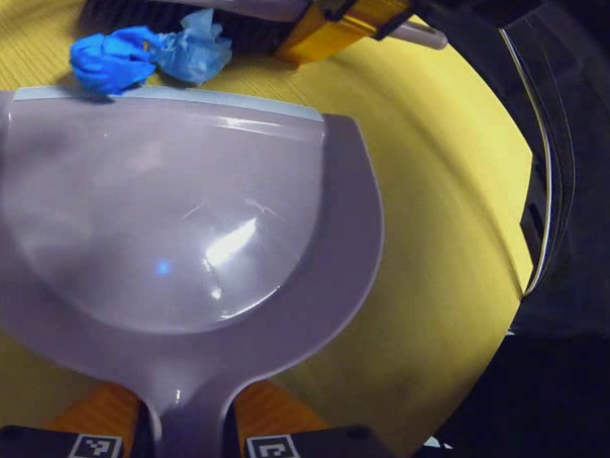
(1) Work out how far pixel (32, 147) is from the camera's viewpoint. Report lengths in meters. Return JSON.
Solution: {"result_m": 0.119}
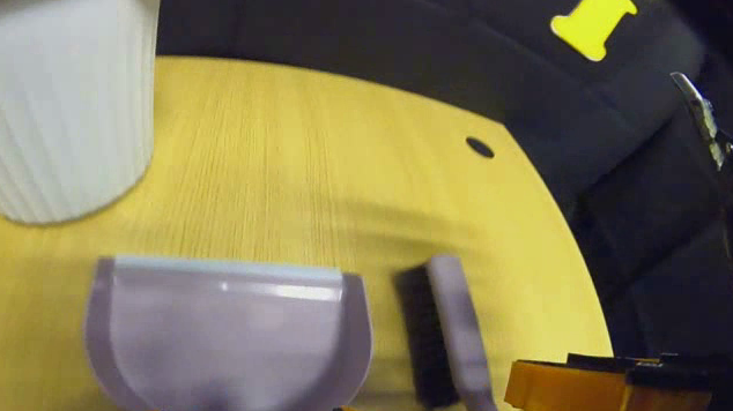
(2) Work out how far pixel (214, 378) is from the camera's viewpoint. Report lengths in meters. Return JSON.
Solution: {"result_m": 0.182}
